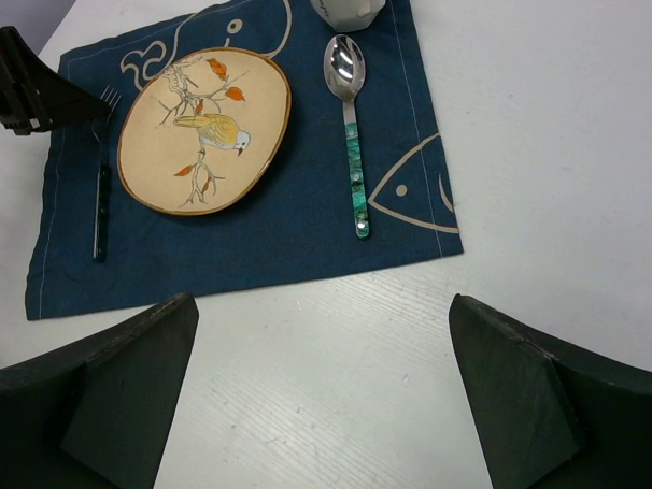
depth at the spot at pixel column 336, row 447: 33 centimetres
depth at the plate @ column 207, row 128: 45 centimetres
depth at the spot at pixel column 26, row 118: 42 centimetres
